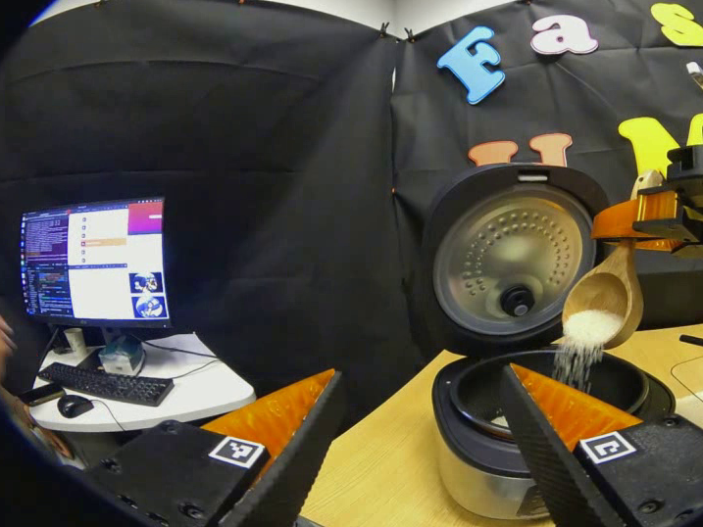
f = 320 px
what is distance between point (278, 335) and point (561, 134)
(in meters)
About 1.033 m apart.
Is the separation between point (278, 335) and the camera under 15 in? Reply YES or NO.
NO.
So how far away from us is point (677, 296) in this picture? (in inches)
17.2 in, roughly.
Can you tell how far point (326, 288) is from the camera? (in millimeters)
937 mm, roughly.
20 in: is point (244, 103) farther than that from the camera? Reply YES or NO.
YES.
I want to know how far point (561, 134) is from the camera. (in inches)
24.3 in, roughly.
